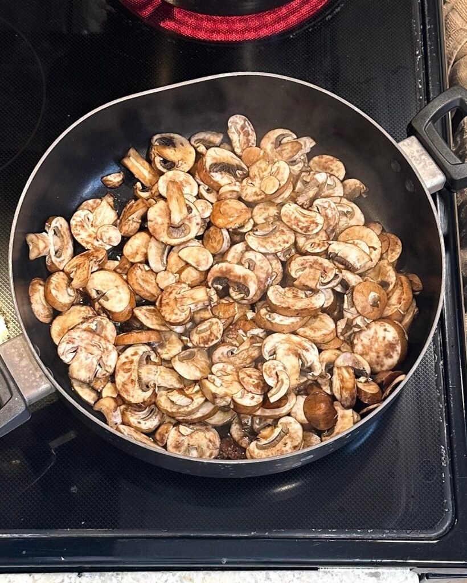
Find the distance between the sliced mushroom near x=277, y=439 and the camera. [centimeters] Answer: 61.1 cm
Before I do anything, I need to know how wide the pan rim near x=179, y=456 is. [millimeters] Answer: 270 mm
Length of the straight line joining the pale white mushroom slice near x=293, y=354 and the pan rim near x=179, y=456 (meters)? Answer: 0.115 m
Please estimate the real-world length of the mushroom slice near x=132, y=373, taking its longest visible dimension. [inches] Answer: 1.6 in
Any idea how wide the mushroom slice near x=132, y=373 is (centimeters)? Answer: 2.8 cm
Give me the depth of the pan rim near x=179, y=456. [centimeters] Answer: 56.1 cm
